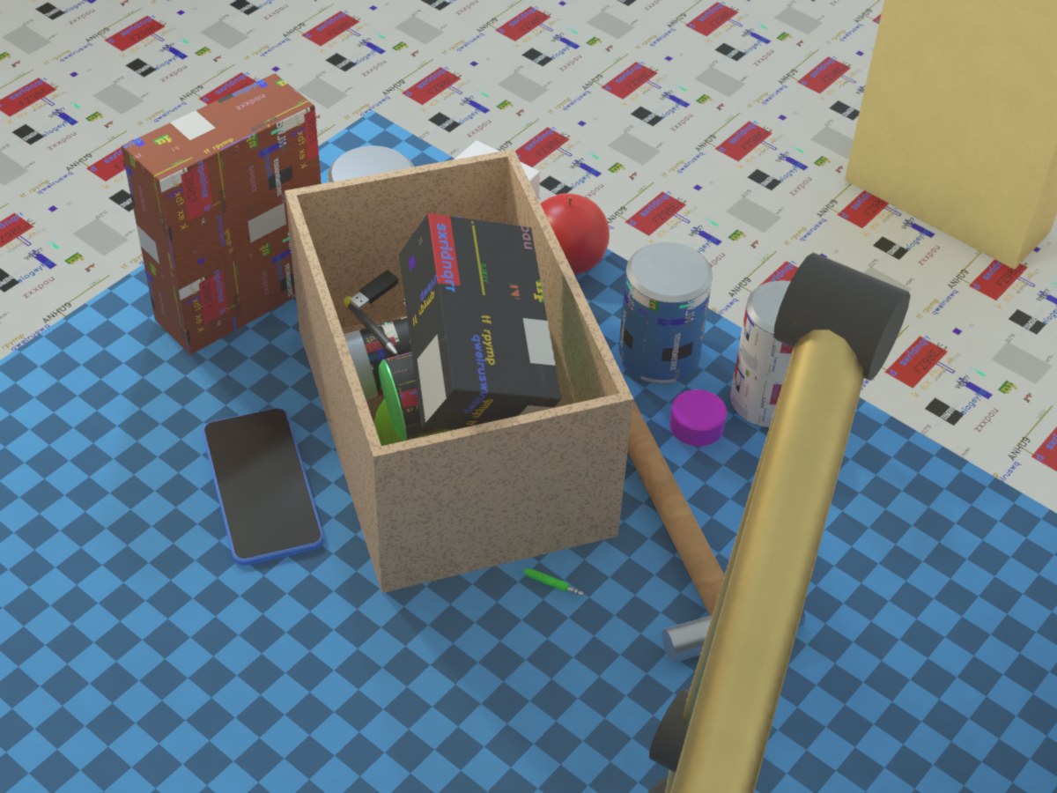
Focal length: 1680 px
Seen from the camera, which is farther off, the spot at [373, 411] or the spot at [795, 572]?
spot at [373, 411]
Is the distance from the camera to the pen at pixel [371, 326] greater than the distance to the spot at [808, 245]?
no
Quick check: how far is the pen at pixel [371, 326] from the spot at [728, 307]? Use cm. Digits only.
145
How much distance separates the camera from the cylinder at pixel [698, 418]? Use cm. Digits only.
144
